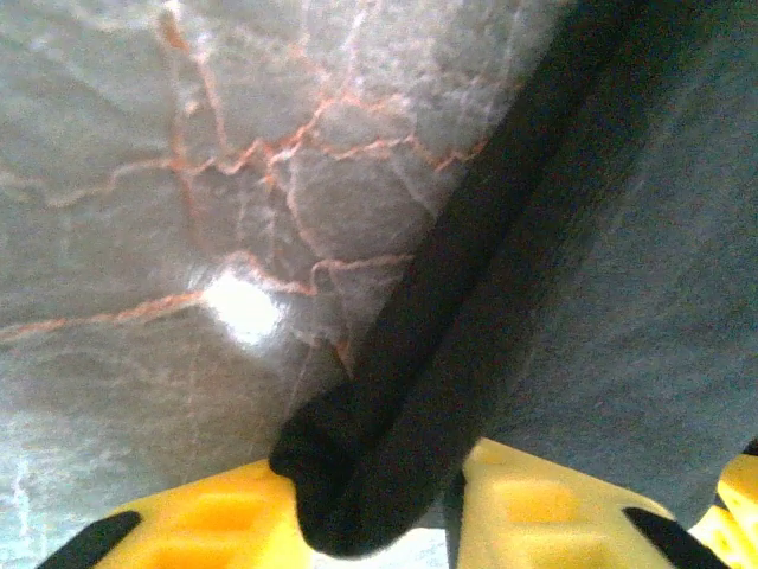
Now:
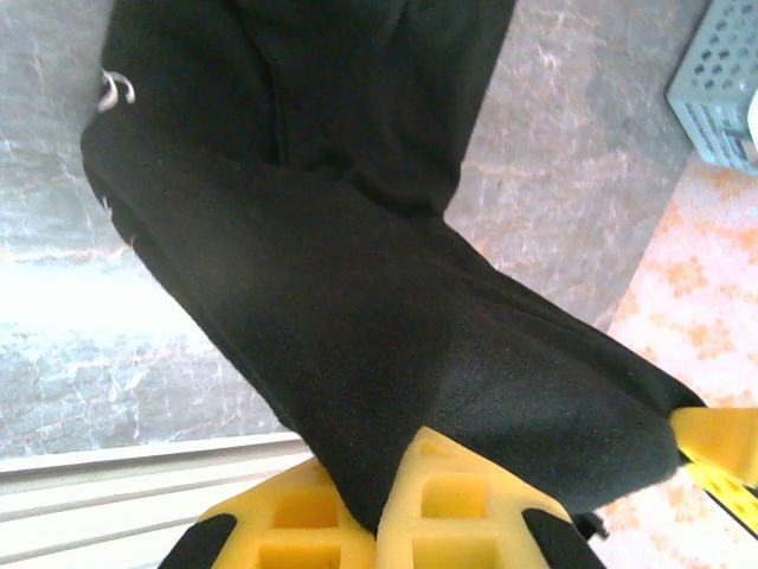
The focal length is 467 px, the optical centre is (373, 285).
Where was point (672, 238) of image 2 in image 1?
out of view
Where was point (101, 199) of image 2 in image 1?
out of view
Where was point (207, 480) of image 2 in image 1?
out of view
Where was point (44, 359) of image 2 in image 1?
out of view
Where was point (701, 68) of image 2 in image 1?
out of view
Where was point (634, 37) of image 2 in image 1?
out of view
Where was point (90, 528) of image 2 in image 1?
out of view
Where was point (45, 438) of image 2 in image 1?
out of view
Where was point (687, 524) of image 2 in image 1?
out of view
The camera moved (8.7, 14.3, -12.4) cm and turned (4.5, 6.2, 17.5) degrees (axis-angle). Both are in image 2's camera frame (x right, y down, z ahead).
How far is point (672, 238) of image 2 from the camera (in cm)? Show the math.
Same point in image 1: out of view, so can't triangulate
Depth ≈ 66.7 cm
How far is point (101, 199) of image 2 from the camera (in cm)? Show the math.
Same point in image 1: out of view, so can't triangulate
Depth ≈ 20.6 cm
